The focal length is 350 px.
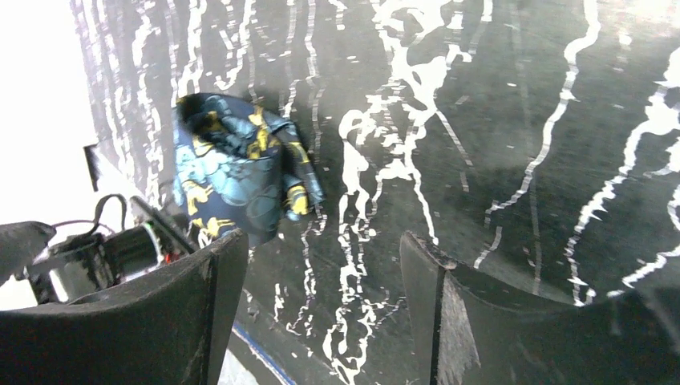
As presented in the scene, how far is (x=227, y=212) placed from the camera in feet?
0.723

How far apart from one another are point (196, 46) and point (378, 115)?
20.0 centimetres

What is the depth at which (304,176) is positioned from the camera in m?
0.231

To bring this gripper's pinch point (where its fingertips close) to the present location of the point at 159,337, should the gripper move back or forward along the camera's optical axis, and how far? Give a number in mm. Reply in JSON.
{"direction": "back", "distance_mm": 73}

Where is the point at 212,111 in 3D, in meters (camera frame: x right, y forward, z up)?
(-0.094, 0.253, 0.062)

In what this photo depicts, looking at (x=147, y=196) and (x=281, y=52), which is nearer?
(x=281, y=52)

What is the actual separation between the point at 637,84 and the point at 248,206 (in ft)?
0.631

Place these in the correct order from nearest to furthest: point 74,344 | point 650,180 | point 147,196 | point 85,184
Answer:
1. point 74,344
2. point 650,180
3. point 147,196
4. point 85,184

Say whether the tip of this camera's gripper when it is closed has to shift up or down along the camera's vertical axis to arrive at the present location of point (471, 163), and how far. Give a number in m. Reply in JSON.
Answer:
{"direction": "up", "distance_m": 0.033}

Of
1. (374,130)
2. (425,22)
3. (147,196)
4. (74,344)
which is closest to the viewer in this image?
(74,344)

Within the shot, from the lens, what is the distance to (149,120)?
41.4cm

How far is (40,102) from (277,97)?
0.556 metres

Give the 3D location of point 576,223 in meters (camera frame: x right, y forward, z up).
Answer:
(0.095, 0.139, -0.011)

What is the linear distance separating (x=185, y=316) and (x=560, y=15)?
6.20 inches

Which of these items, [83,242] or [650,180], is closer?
[650,180]

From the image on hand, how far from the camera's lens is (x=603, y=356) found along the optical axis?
0.139 feet

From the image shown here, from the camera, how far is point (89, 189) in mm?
670

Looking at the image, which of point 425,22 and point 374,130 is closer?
point 425,22

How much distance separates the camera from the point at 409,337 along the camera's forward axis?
21.9 cm

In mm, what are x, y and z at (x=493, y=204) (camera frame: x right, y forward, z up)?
(70, 160, -4)

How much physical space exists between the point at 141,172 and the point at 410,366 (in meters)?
0.442

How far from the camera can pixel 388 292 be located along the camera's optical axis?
0.725 ft

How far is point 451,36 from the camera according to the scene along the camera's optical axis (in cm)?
15.2

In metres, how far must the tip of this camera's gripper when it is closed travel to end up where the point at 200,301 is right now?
0.062

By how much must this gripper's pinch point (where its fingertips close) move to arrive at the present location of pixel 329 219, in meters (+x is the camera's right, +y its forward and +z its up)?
(0.000, 0.091, 0.002)

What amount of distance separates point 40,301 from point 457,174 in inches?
17.93

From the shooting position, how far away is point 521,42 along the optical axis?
0.442 ft
